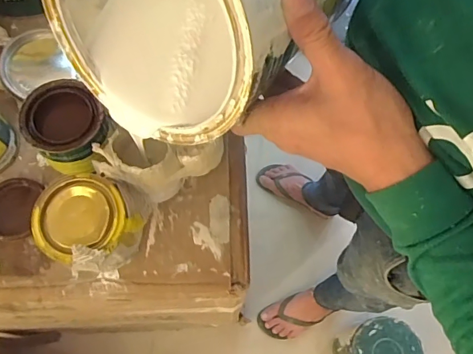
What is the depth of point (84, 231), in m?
0.333
